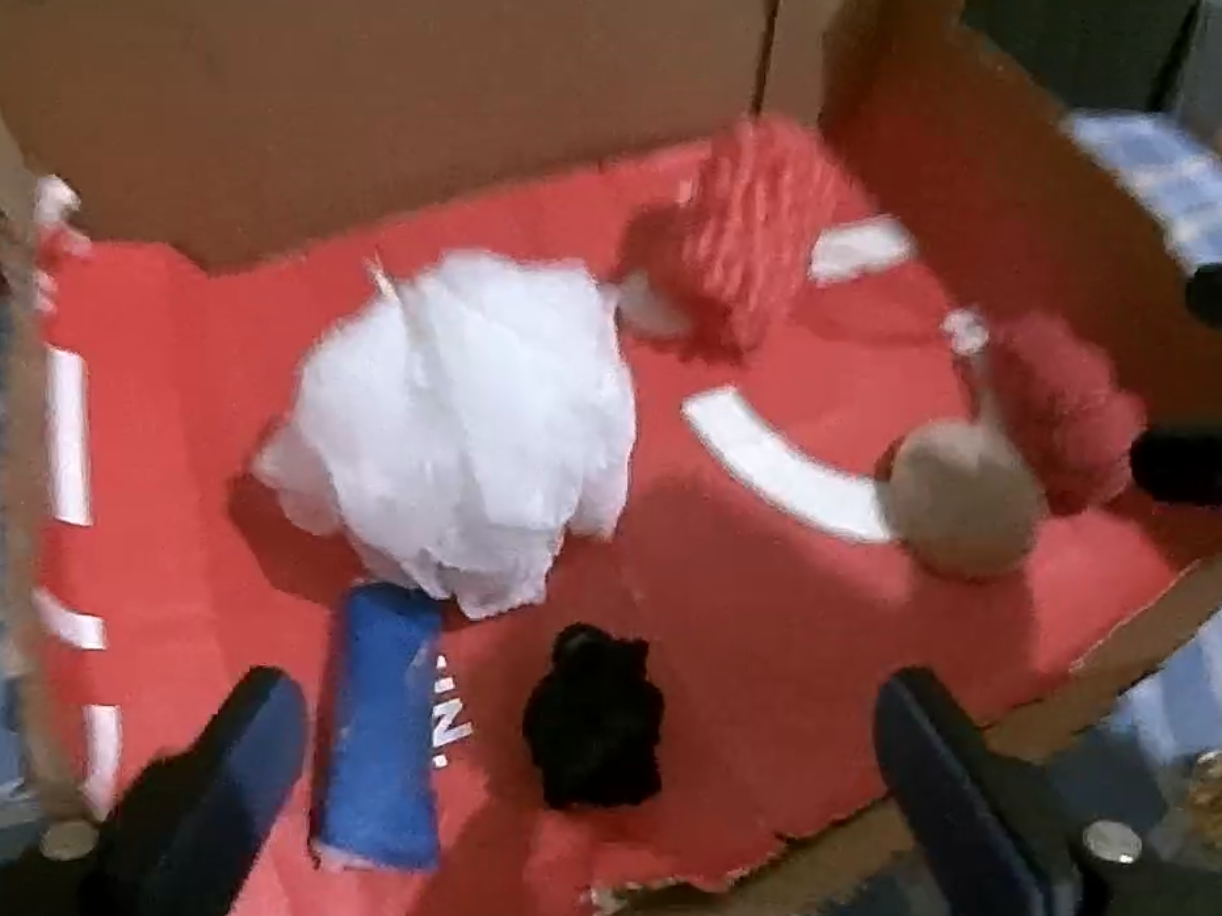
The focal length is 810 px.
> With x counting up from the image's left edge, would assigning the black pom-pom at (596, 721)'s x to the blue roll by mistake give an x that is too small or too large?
too large
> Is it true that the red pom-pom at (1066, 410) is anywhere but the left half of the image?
yes
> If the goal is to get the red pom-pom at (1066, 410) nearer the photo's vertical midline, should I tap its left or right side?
right
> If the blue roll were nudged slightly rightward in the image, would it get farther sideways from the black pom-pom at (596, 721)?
no
